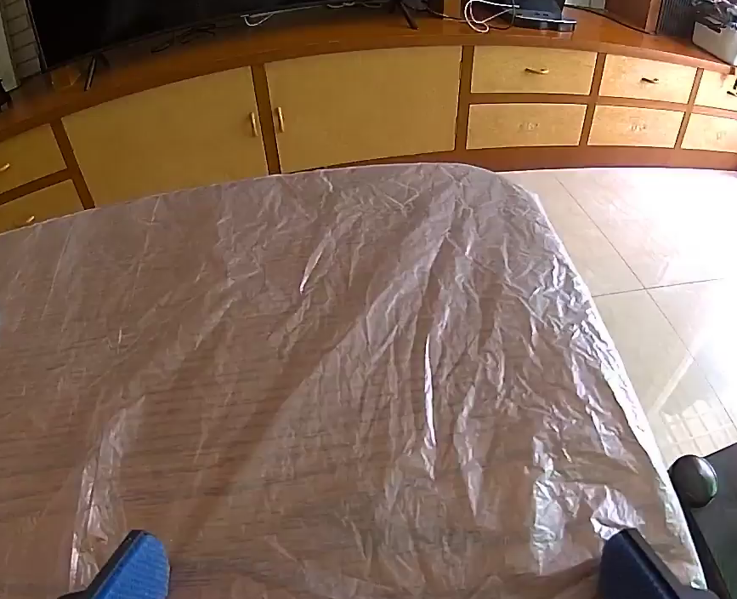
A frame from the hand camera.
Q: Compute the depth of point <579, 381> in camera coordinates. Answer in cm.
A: 13.7 centimetres
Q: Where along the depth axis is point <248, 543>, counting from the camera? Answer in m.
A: 0.107 metres
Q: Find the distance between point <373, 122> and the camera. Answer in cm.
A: 148.3 centimetres
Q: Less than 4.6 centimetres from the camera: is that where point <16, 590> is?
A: No
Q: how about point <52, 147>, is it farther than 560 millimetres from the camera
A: Yes
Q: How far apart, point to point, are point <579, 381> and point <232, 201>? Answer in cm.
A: 14.4 centimetres
